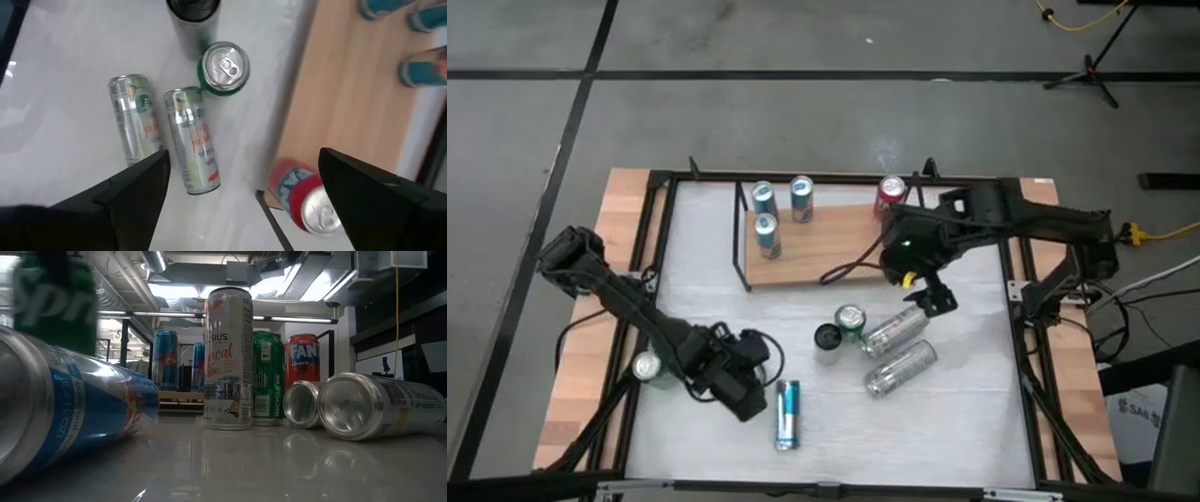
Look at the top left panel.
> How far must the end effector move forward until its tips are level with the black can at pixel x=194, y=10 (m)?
0.150 m.
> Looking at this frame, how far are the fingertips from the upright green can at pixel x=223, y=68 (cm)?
16.6 cm away.
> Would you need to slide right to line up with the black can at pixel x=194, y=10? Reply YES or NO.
NO
